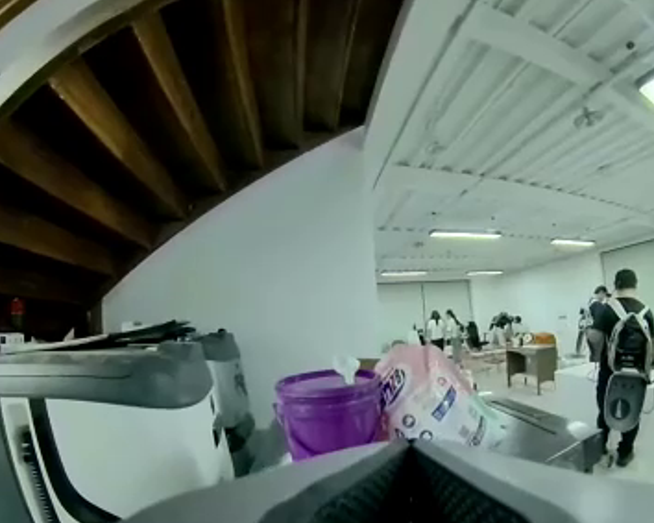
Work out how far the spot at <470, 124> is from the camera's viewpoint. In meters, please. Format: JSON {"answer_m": 1.94}
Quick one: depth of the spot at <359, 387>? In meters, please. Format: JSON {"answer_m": 0.36}
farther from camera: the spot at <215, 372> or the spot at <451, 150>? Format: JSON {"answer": "spot at <451, 150>"}
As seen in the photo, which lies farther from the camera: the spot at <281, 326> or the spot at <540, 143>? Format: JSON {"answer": "spot at <540, 143>"}
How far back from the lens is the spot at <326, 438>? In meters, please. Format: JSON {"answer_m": 0.34}
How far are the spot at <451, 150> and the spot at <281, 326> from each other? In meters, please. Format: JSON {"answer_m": 2.08}
